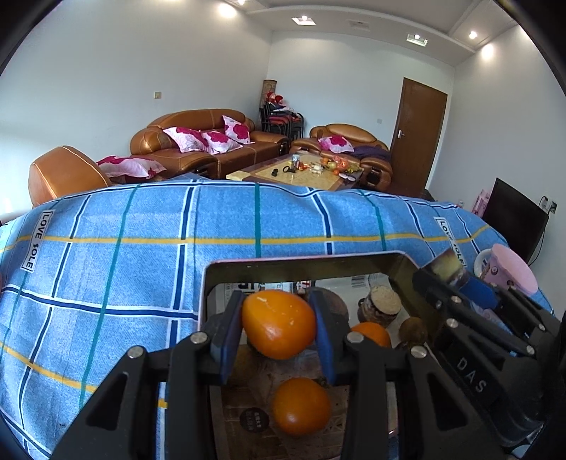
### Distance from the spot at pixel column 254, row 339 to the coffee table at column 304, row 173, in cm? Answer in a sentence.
The spot at pixel column 254, row 339 lies at a distance from the coffee table at column 304, row 173 of about 158.6 centimetres.

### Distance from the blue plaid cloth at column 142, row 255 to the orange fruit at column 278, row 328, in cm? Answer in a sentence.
The blue plaid cloth at column 142, row 255 lies at a distance from the orange fruit at column 278, row 328 of about 17.2 centimetres.

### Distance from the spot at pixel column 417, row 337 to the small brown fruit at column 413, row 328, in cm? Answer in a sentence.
The spot at pixel column 417, row 337 lies at a distance from the small brown fruit at column 413, row 328 of about 0.9 centimetres.

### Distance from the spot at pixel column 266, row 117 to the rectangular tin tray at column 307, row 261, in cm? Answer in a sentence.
The spot at pixel column 266, row 117 lies at a distance from the rectangular tin tray at column 307, row 261 of about 387.4 centimetres.

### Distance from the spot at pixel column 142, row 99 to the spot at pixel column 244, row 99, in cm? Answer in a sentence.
The spot at pixel column 142, row 99 lies at a distance from the spot at pixel column 244, row 99 of about 201.0 centimetres.

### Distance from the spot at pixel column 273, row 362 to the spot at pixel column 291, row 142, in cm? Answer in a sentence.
The spot at pixel column 273, row 362 lies at a distance from the spot at pixel column 291, row 142 of about 374.7 centimetres.

